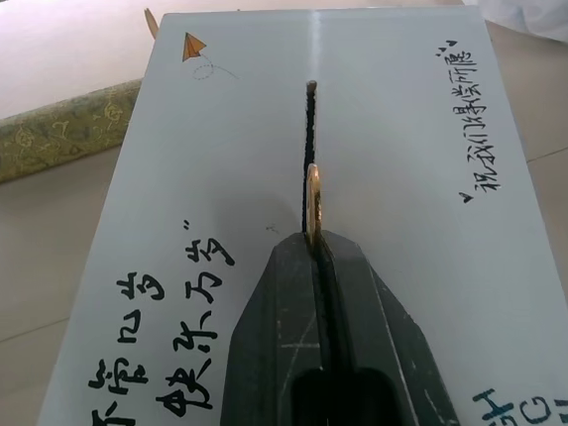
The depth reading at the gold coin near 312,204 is 104 mm.
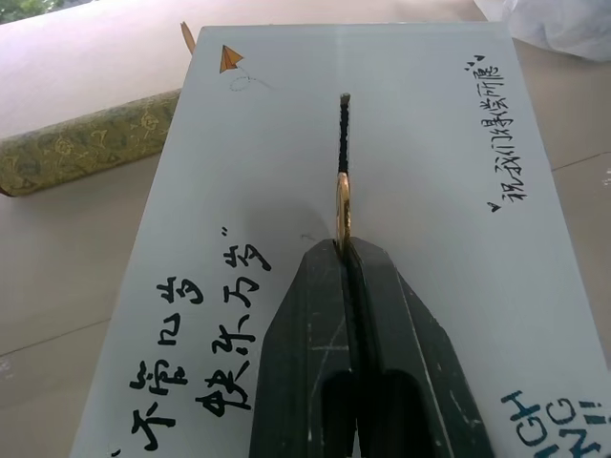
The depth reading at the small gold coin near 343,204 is 104 mm.
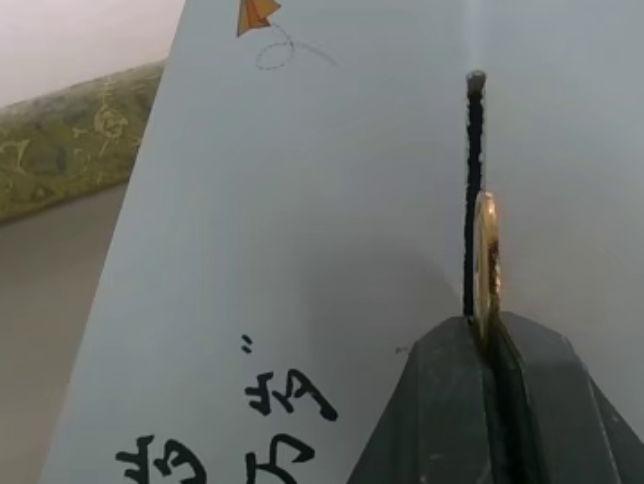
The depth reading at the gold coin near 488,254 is 103 mm.
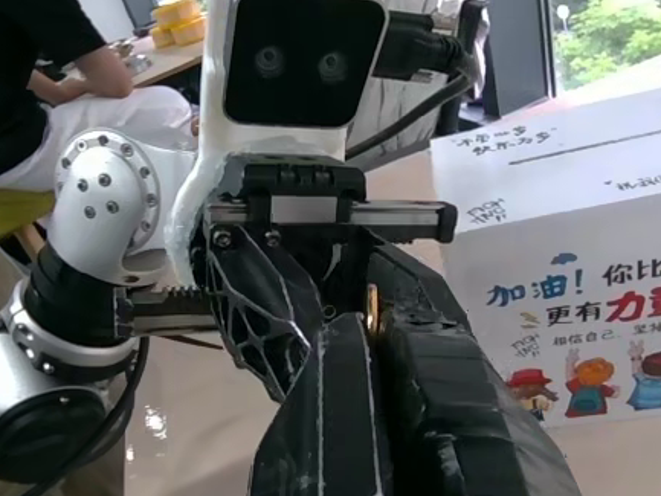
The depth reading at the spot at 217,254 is 155 mm.
